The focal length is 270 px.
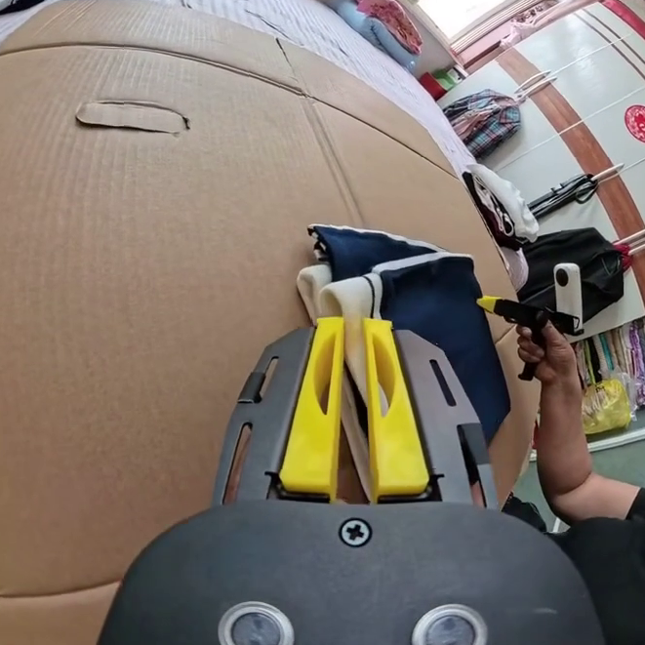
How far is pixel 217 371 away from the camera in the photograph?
177 millimetres

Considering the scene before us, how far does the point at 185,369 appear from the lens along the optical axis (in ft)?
0.540

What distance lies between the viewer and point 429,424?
7.4cm

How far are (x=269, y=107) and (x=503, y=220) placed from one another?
3.083ft

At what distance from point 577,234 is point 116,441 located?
2425mm

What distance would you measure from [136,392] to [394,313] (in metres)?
0.214

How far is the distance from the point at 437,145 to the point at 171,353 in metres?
1.102

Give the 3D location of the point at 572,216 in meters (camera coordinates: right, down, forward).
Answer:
(1.891, -0.820, 1.448)

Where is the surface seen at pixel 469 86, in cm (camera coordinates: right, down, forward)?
(135.8, -228.1, 179.0)

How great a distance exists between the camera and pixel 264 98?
0.312 m

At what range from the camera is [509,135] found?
163.7 centimetres

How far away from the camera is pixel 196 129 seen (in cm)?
22.7

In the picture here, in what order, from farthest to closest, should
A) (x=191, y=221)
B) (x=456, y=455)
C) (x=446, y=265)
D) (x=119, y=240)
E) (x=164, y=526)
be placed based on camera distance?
(x=446, y=265)
(x=191, y=221)
(x=119, y=240)
(x=164, y=526)
(x=456, y=455)

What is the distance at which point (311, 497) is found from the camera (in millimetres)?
62

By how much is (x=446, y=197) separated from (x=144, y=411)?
0.754m

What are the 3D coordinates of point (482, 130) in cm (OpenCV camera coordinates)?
(131.3, -162.9, 171.6)

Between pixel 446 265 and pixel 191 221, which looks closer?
pixel 191 221

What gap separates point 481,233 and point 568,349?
0.534m

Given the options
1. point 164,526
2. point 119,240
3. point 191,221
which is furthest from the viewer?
point 191,221

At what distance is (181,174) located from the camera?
204 mm

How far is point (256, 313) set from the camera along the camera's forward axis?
20.9 cm

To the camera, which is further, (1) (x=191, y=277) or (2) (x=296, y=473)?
(1) (x=191, y=277)
